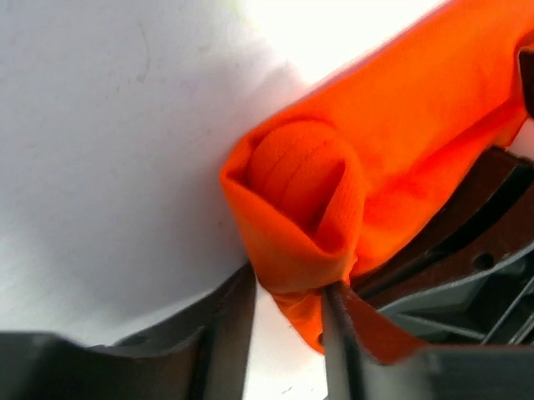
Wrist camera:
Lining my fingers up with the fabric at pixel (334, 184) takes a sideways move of 16 millimetres to the right.
